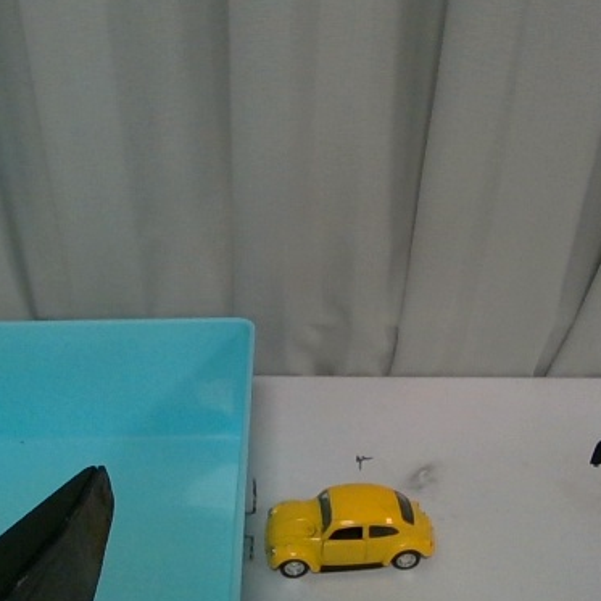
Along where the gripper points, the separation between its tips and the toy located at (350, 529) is 19.7 cm.
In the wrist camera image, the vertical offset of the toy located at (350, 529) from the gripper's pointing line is 22.2 cm down.
